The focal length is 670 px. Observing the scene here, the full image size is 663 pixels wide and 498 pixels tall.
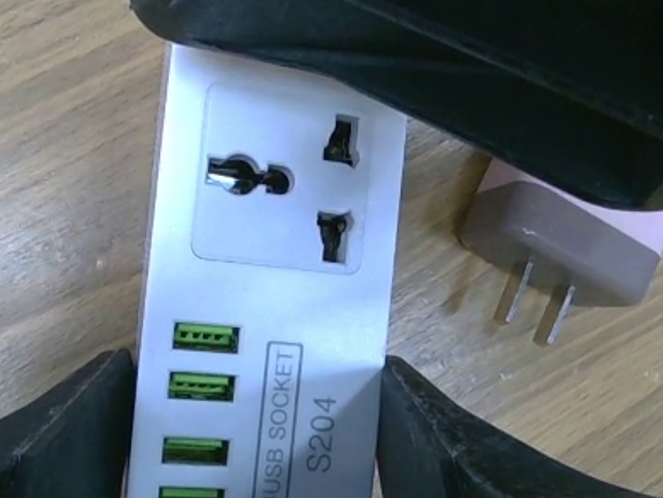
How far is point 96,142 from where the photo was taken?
0.15m

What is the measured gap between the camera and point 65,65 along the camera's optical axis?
5.83 inches

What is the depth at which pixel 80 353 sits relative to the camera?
5.71 inches

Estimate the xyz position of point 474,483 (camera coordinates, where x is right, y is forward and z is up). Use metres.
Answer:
(0.016, 0.076, -0.027)

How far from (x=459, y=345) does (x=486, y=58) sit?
0.352 feet

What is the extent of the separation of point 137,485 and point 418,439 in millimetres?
55

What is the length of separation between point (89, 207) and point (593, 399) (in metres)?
0.14

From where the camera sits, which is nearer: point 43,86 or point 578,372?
point 43,86

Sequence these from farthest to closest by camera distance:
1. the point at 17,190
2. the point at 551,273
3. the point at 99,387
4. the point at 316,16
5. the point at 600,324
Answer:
the point at 600,324 > the point at 551,273 > the point at 17,190 > the point at 99,387 > the point at 316,16

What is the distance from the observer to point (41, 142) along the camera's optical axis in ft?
0.48

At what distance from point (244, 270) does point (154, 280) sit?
1.7 cm

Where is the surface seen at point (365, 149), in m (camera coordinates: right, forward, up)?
(0.006, 0.131, 0.019)

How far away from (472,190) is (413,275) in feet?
0.09

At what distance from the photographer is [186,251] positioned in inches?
4.83

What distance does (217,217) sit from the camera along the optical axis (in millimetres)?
124

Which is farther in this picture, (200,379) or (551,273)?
(551,273)

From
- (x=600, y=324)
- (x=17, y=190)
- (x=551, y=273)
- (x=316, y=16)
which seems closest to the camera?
(x=316, y=16)

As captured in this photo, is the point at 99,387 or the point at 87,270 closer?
the point at 99,387

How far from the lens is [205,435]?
123 millimetres

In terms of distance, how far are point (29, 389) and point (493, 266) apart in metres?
0.12

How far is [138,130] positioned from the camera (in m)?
0.15

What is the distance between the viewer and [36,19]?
14.7 centimetres

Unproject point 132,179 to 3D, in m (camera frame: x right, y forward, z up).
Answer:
(-0.046, 0.151, 0.016)
